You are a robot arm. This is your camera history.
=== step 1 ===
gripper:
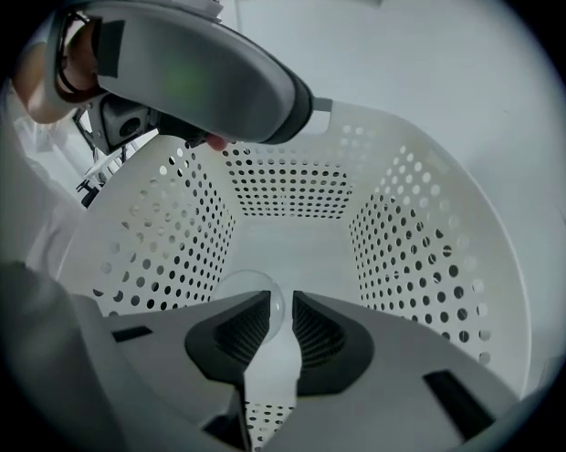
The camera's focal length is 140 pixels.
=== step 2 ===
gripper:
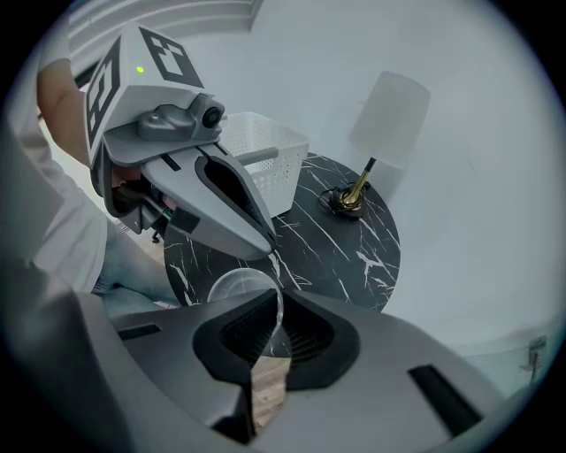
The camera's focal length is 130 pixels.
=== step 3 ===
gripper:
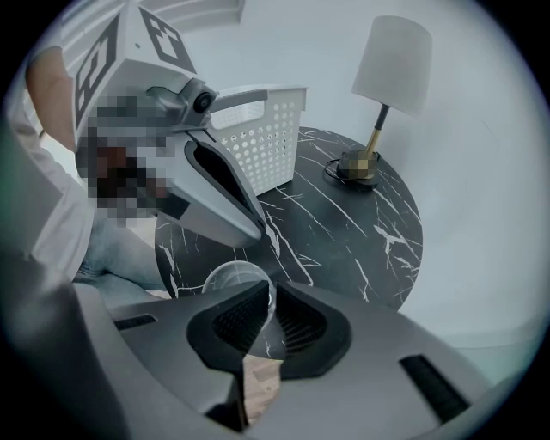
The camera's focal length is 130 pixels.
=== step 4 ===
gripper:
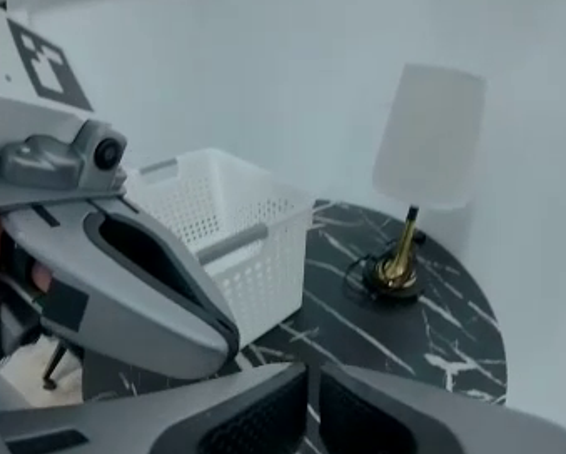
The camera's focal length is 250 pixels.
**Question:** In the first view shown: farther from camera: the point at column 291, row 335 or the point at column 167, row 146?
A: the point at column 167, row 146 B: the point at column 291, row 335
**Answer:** B: the point at column 291, row 335

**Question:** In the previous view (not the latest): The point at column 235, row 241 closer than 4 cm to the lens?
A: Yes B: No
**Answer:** B: No

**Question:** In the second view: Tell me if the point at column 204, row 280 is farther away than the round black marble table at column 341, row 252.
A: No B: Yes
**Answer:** A: No

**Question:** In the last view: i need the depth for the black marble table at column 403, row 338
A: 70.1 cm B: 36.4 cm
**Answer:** B: 36.4 cm

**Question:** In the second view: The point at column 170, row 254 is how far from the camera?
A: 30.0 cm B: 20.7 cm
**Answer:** A: 30.0 cm

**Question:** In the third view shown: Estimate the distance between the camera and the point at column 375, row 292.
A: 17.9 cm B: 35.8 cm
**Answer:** A: 17.9 cm

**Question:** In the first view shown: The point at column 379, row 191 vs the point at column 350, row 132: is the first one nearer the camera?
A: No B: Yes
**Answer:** A: No

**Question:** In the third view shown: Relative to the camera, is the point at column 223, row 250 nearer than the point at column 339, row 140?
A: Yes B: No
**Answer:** A: Yes

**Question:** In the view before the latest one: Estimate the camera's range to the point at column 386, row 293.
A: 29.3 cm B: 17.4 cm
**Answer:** B: 17.4 cm

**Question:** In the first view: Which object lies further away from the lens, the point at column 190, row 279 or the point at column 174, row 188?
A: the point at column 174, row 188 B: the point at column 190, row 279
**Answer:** B: the point at column 190, row 279

